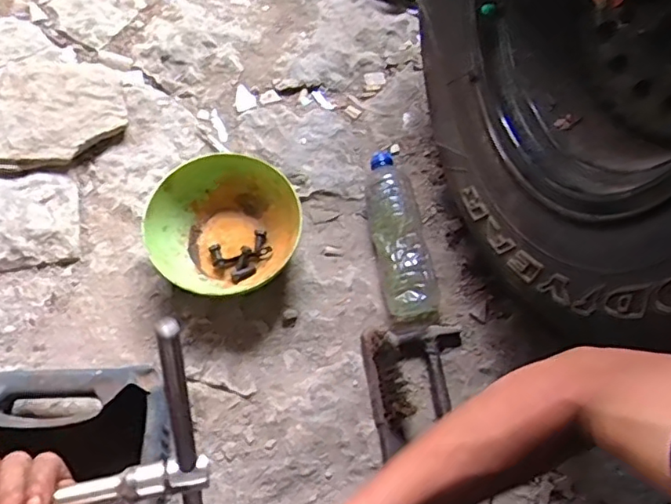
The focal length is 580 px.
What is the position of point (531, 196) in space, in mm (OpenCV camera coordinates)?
(198, -56, 588)

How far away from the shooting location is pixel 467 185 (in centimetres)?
68.0

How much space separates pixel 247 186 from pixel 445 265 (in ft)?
0.938

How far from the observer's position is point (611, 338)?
0.462 metres

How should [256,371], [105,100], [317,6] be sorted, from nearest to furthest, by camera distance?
[256,371] < [105,100] < [317,6]

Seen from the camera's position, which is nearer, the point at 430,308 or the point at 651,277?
the point at 651,277

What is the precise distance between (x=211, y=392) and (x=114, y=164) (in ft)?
1.162

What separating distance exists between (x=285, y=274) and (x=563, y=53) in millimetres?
416

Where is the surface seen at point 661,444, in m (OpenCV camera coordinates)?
(0.169, 0.099, 0.303)

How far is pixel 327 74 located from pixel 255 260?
0.328m

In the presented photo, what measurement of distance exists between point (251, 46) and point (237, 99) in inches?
4.17

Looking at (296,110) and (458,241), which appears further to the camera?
(296,110)

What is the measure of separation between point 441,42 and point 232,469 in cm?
56.1

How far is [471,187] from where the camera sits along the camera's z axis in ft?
2.206

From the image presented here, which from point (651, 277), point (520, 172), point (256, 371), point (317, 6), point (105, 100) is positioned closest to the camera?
point (651, 277)

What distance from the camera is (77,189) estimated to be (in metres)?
0.788

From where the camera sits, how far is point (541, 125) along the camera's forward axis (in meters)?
0.616

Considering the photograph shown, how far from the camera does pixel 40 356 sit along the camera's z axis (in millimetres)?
706

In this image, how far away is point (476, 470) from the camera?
398mm

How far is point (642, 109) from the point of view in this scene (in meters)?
0.564

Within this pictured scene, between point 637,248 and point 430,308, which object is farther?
point 430,308

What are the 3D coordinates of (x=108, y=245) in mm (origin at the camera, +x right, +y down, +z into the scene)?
(-302, -8, 767)

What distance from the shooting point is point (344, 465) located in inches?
26.31
